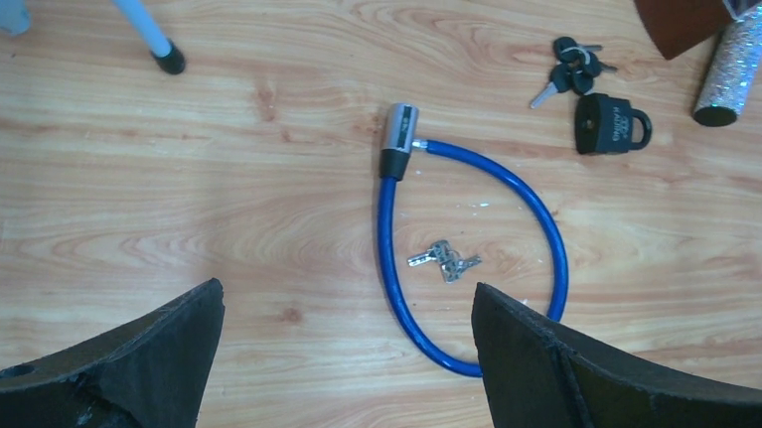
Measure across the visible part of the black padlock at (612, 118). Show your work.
Actual span ≈ 5.2 cm
Edges: (612, 97), (612, 153)
Span in pixels = 153 − 97 = 56 px
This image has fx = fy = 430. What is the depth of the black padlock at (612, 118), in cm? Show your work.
Depth = focal length × actual span ÷ span in pixels = 430 × 5.2 ÷ 56 = 39.9 cm
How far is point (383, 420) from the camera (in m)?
0.356
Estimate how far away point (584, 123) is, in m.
0.414
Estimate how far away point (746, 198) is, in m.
0.490
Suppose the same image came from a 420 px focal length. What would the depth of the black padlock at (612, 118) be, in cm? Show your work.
Depth = focal length × actual span ÷ span in pixels = 420 × 5.2 ÷ 56 = 39.0 cm
